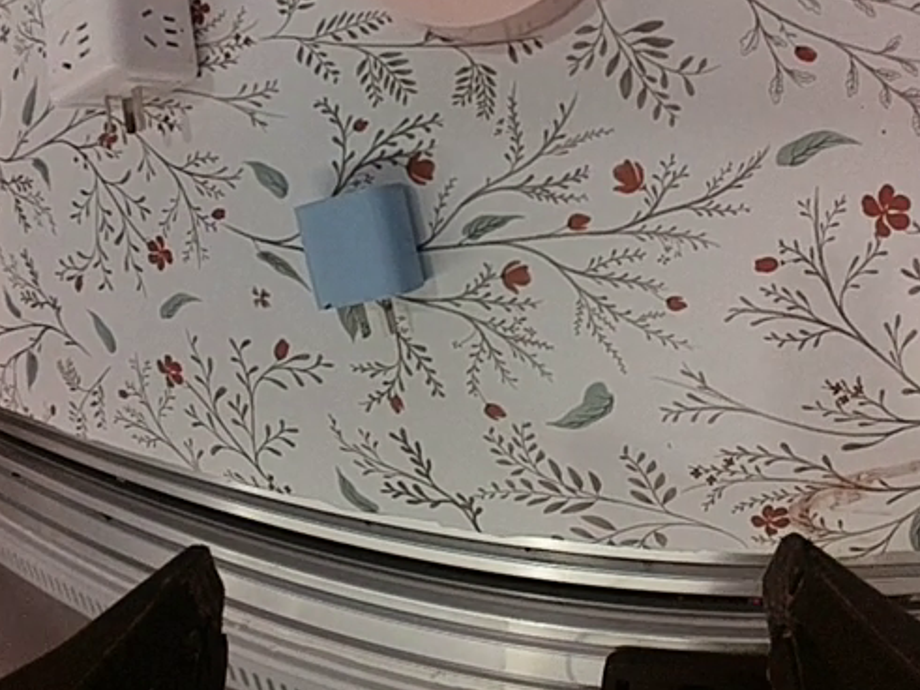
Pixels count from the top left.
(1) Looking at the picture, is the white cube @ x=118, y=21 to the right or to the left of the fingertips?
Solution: left
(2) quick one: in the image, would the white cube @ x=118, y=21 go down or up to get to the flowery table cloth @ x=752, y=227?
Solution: down
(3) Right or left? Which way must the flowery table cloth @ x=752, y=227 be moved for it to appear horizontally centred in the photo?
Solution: left
